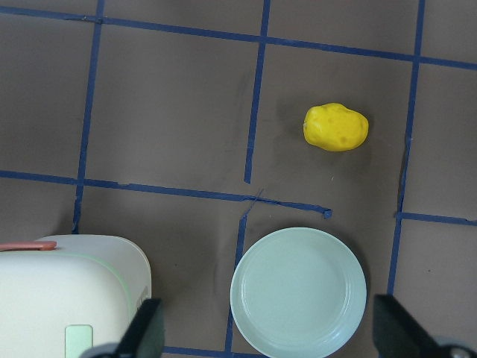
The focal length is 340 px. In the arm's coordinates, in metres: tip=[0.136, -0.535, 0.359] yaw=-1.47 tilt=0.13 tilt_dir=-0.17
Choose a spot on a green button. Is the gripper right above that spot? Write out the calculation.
Green button: pixel (78, 335)
Going straight down, the gripper lands at: (241, 226)
Offset right in the image ≈ -0.164 m
Offset up in the image ≈ -0.081 m
Image right, in the arm's axes = (cos(yaw), sin(yaw)) = (cos(-1.47), sin(-1.47)) = (0.101, -0.995)
Image up, in the arm's axes = (-sin(yaw), cos(yaw)) = (0.995, 0.101)
Move = offset right · image right + offset up · image up = -0.164 · (0.101, -0.995) + (-0.081) · (0.995, 0.101) = (-0.097, 0.155) m
Goal = tip + move = (0.136, -0.535) + (-0.097, 0.155) = (0.039, -0.380) m
Length of the move = √((-0.097)² + 0.155²) = 0.183 m
Lined up (within 0.02 m)? 0.183 ≥ 0.02, so no
